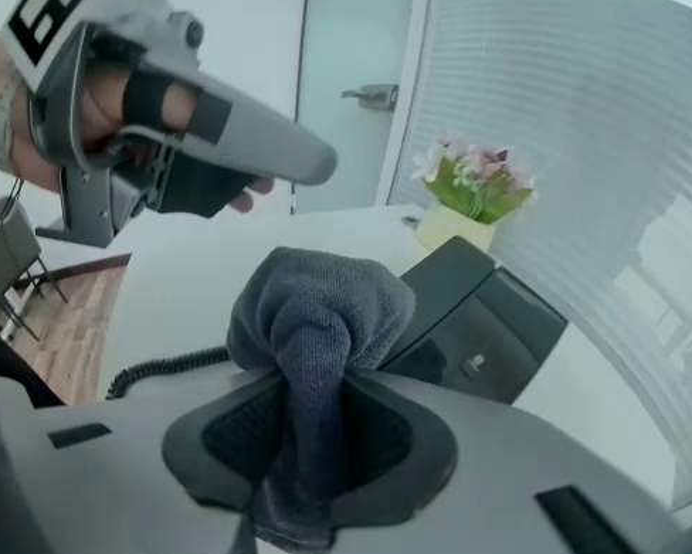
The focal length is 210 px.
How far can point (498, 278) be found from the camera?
0.151 metres

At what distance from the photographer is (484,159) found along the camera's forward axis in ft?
0.894

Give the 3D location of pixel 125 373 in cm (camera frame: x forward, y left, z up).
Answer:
(10.9, 16.8, -8.2)

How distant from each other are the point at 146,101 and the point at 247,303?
0.102 m

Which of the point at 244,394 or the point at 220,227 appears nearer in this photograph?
the point at 244,394

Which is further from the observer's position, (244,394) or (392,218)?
(392,218)

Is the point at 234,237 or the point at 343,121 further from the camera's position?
the point at 343,121

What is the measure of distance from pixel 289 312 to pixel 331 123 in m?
0.967

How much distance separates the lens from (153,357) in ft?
0.444

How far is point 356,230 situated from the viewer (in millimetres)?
377

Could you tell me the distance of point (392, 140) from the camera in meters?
0.525

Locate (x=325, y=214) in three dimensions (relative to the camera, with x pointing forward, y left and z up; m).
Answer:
(0.405, 0.038, 0.121)

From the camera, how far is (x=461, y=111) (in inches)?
14.58

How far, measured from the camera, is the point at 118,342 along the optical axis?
0.130 meters

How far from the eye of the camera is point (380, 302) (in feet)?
0.364

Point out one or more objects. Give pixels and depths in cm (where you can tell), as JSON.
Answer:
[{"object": "black coiled cord", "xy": [163, 367]}, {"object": "black desk phone", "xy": [488, 312]}, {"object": "dark grey cloth", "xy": [324, 299], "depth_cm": 9.6}]

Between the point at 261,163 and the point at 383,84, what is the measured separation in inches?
26.00

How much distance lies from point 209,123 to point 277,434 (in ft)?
0.460
